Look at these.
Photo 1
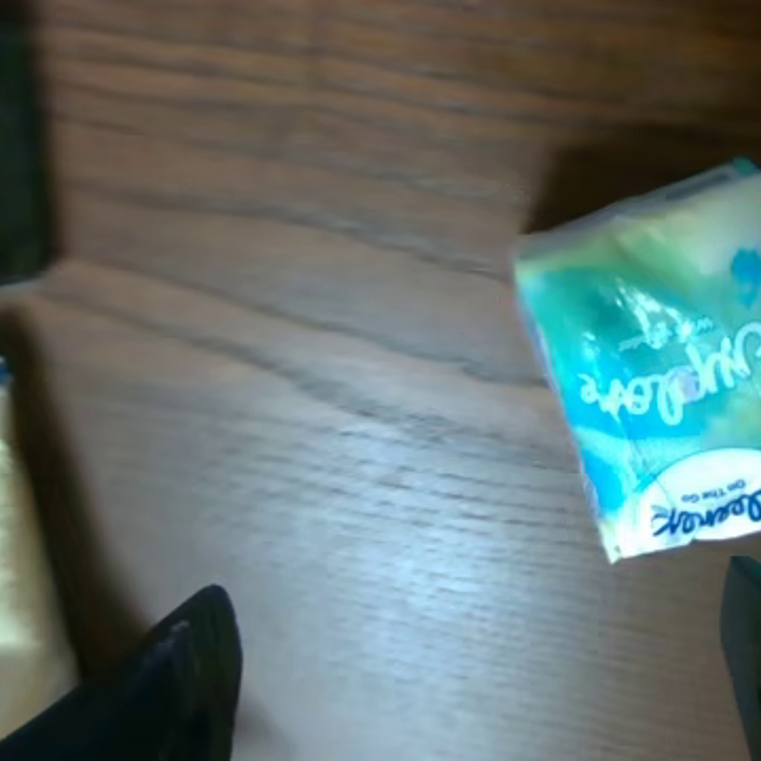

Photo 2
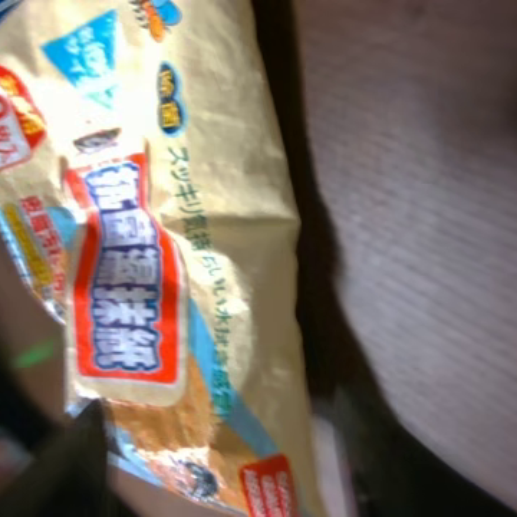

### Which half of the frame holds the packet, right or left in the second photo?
Left.

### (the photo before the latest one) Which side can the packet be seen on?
Right.

